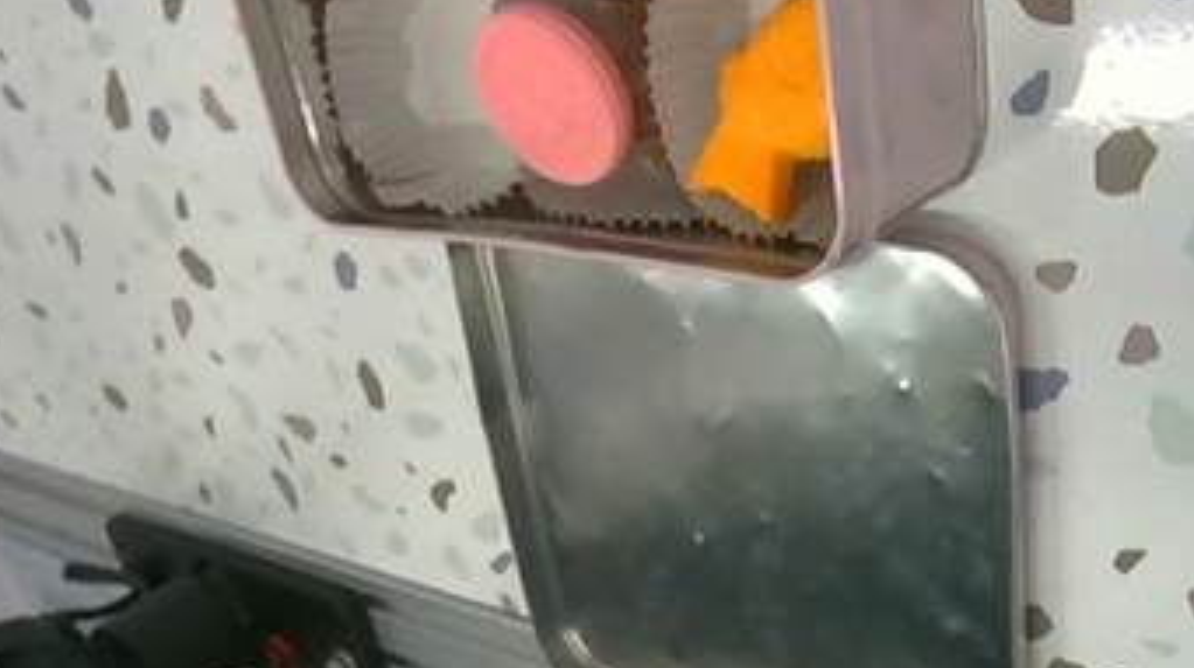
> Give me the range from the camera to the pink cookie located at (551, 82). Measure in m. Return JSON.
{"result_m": 0.314}
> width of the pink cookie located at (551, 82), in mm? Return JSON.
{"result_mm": 44}
